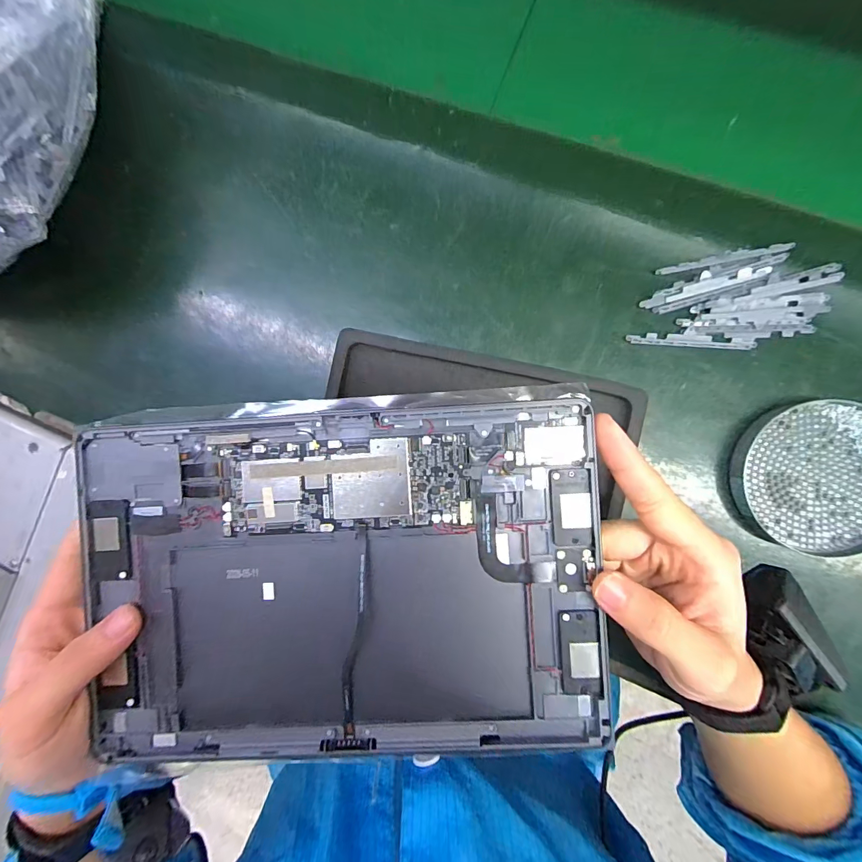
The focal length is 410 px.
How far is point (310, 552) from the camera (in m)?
0.200
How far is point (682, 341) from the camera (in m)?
0.320
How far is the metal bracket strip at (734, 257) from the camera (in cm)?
31.3
